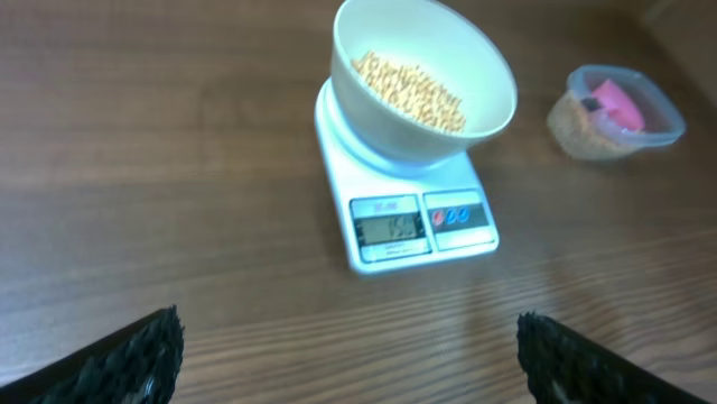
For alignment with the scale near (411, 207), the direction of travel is right.
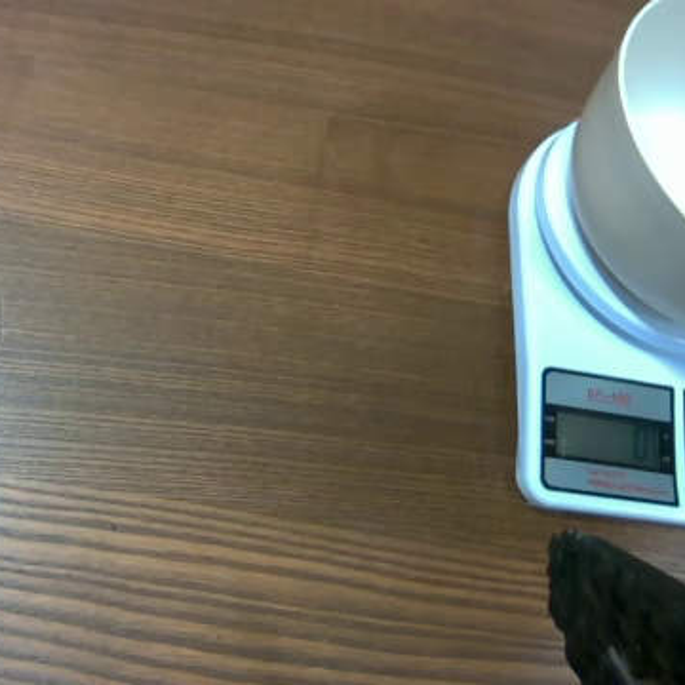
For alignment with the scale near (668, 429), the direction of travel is right.
